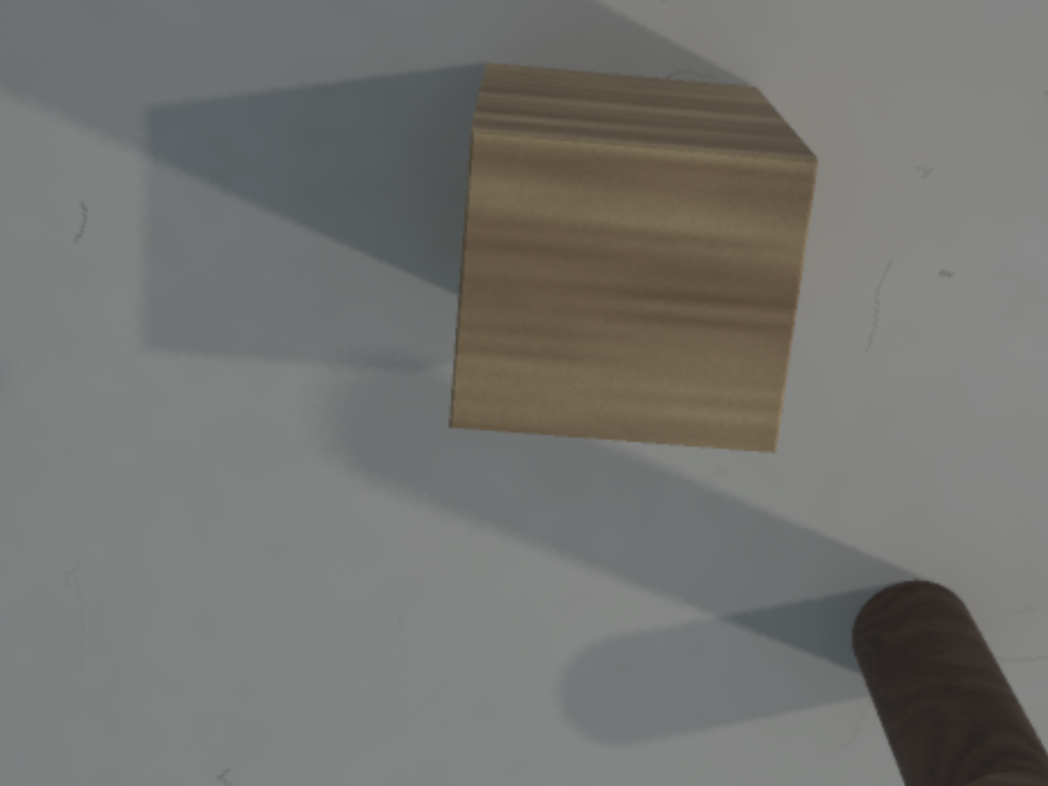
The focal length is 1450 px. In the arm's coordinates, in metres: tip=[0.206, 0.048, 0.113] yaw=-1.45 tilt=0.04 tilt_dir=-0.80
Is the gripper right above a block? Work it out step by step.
Block: at (629, 260)
Going straight down, the gripper lands at: (560, 357)
Error right in the picture ≈ 0.010 m
Error up in the picture ≈ 0.015 m
Picture right, in the arm's axes = (cos(yaw), sin(yaw)) = (cos(-1.45), sin(-1.45)) = (0.121, -0.993)
Picture up, in the arm's axes = (-sin(yaw), cos(yaw)) = (0.993, 0.121)
Move = error right * picture right + error up * picture up = 0.010 * (0.121, -0.993) + 0.015 * (0.993, 0.121) = (0.016, -0.008) m
Goal = tip + move = (0.206, 0.048) + (0.016, -0.008) = (0.222, 0.040) m
Length of the move = sqrt(0.016^2 + (-0.008)^2) = 0.018 m
Lined up (within 0.02 m)? 0.018 < 0.02, so yes
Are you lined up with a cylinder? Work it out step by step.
Cylinder: at (951, 709)
Going straight down, the gripper lands at: (560, 357)
Error right in the picture ≈ 0.070 m
Error up in the picture ≈ -0.073 m
Picture right, in the arm's axes = (cos(yaw), sin(yaw)) = (cos(-1.45), sin(-1.45)) = (0.121, -0.993)
Picture up, in the arm's axes = (-sin(yaw), cos(yaw)) = (0.993, 0.121)
Move = error right * picture right + error up * picture up = 0.070 * (0.121, -0.993) + (-0.073) * (0.993, 0.121) = (-0.064, -0.078) m
Goal = tip + move = (0.206, 0.048) + (-0.064, -0.078) = (0.142, -0.030) m
Length of the move = sqrt((-0.064)^2 + (-0.078)^2) = 0.101 m
Lined up (within 0.02 m)? 0.101 >= 0.02, so no
